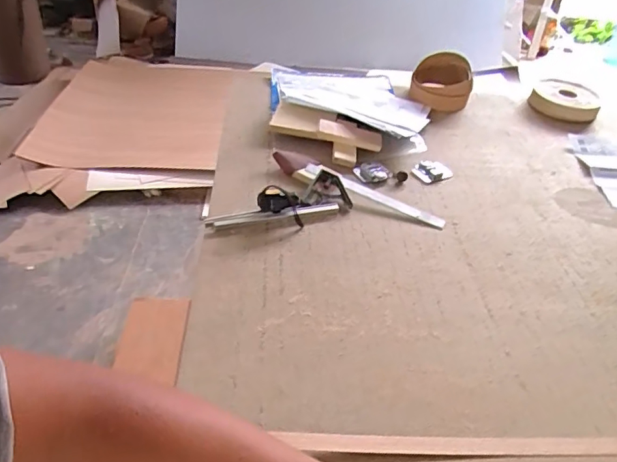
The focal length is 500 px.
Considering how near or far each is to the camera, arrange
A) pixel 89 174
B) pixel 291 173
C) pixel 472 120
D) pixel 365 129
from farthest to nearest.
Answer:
1. pixel 89 174
2. pixel 472 120
3. pixel 365 129
4. pixel 291 173

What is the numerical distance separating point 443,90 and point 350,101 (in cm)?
27.3

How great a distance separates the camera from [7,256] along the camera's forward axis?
196.5cm

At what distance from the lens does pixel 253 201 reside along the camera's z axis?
0.973 meters

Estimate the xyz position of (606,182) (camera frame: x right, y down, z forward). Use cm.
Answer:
(71.1, -11.6, 122.3)

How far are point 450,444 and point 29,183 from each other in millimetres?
2282

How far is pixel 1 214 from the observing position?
2.144 meters

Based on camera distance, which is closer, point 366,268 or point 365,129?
point 366,268

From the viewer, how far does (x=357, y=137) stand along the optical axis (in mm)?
1197

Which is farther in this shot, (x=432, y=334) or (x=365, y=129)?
(x=365, y=129)

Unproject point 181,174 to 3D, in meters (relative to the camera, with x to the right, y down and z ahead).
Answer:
(-0.609, -0.270, 2.370)

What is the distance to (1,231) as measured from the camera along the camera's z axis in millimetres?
2086

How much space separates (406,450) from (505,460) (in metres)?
0.127

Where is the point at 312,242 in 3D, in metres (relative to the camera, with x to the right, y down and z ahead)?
(0.006, 0.021, 0.925)

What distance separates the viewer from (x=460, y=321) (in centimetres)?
80.8

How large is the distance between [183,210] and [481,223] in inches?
61.50

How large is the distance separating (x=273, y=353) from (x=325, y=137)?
612 mm

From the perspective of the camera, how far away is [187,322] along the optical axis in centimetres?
74.5

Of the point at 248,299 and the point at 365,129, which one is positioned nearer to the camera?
the point at 248,299

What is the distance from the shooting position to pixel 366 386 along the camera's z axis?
2.288 ft

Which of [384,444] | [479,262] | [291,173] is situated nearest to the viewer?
[384,444]

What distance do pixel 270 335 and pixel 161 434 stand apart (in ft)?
1.602

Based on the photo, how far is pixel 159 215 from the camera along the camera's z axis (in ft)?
7.409
